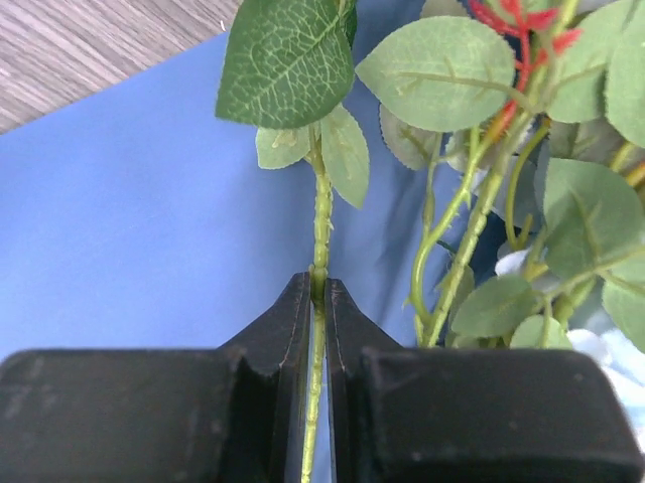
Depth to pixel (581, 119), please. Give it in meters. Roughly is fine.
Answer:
0.11 meters.
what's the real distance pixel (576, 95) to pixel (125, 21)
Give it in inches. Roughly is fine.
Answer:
6 inches.
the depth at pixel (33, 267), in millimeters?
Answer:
147 millimeters.
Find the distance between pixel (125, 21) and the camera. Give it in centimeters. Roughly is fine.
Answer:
13 centimeters.
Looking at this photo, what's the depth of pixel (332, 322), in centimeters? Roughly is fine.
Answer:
11 centimeters.
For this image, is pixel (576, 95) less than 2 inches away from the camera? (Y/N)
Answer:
N.
